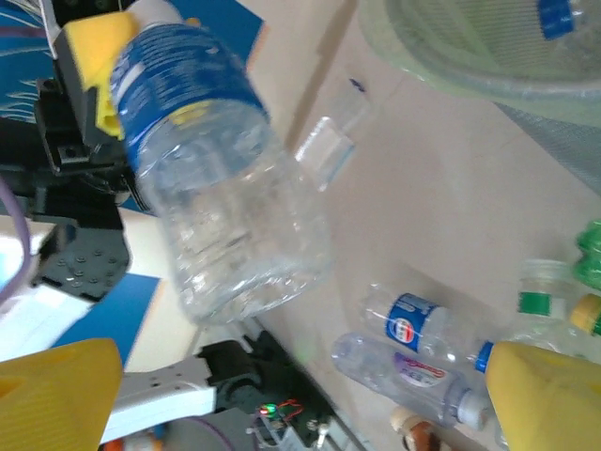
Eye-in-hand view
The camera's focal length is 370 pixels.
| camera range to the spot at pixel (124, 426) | 421 millimetres |
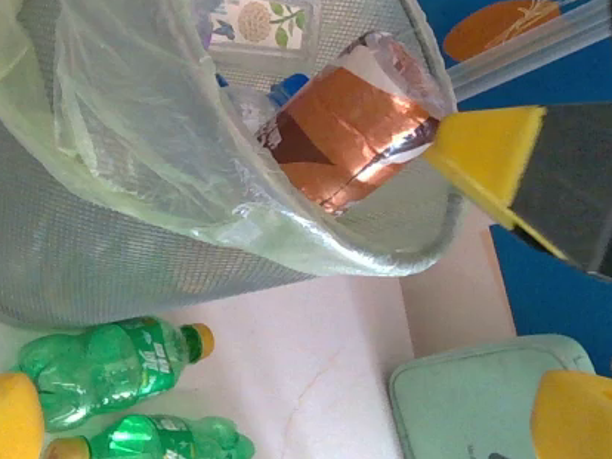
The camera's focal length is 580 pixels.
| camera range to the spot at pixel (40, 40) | 239 millimetres |
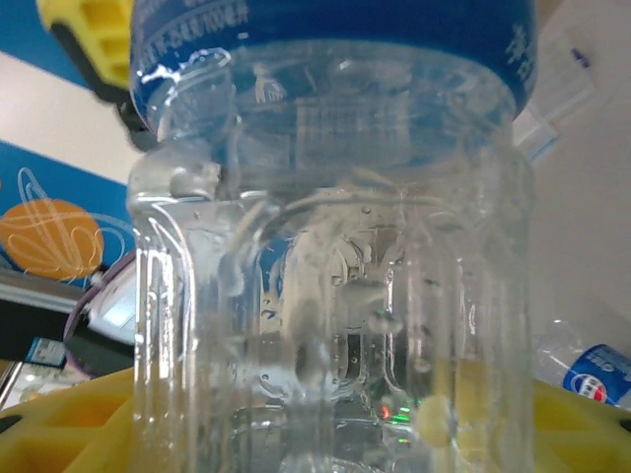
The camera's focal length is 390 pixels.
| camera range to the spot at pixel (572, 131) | 483 millimetres |
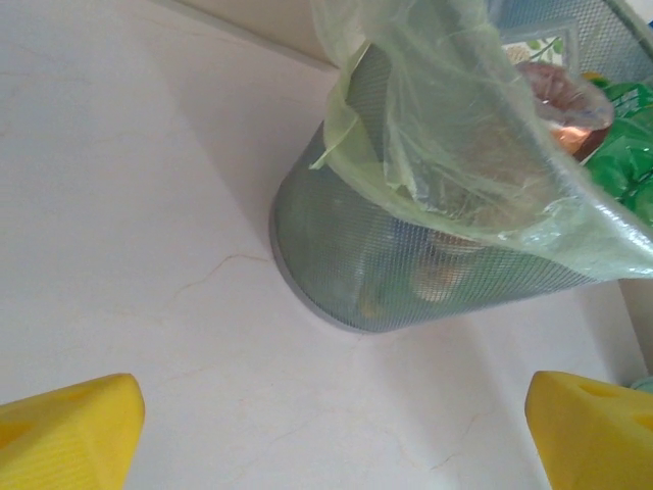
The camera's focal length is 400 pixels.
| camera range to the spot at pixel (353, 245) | 297 millimetres |
